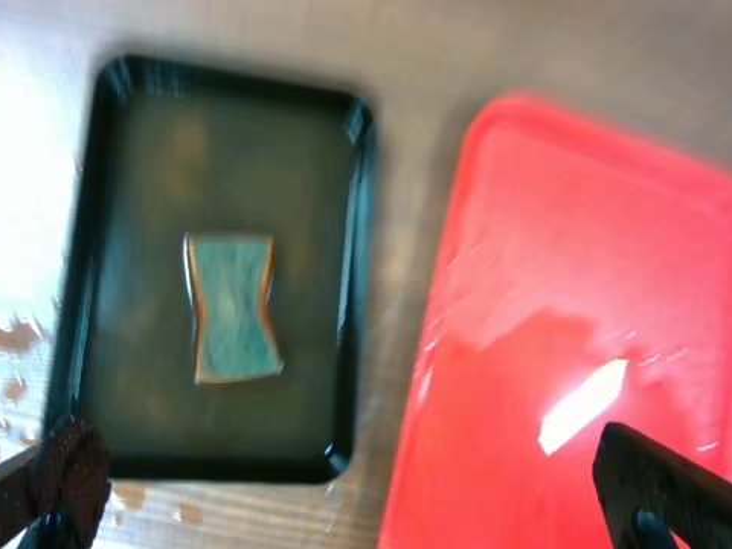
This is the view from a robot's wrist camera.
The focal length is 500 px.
* **pixel [536, 241] distance from viewpoint:** 40.6 cm
* **pixel [679, 113] range from camera:** 45.8 cm
* **pixel [46, 499] camera distance:** 7.6 cm
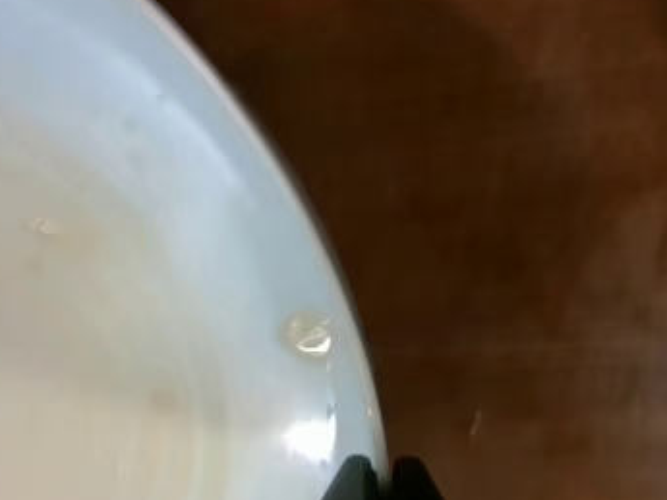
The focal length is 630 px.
* **pixel [250, 37] distance from viewpoint:** 12.8 cm
* **pixel [26, 296] range from camera:** 13.5 cm
* **pixel [238, 238] camera distance:** 12.5 cm
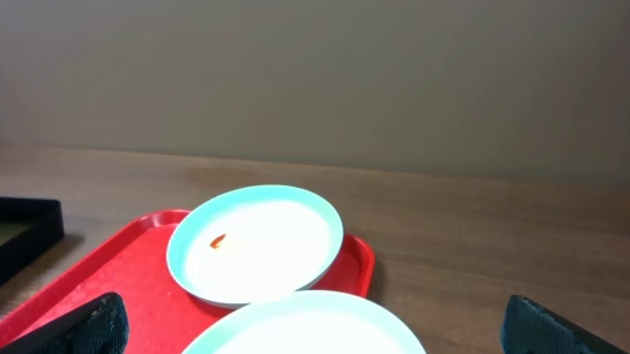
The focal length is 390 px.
* **pixel [567, 30] distance from viewpoint:** 48.6 cm
* **pixel [7, 141] range from camera:** 81.9 cm
* **pixel [111, 198] camera distance:** 57.1 cm
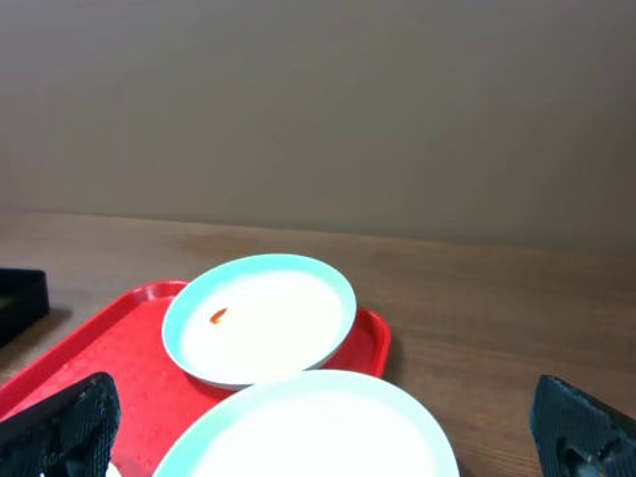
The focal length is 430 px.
* **pixel [326, 383] distance from viewpoint:** 31.7 cm
* **pixel [170, 145] range from camera:** 67.0 cm
* **pixel [202, 338] camera distance:** 40.6 cm
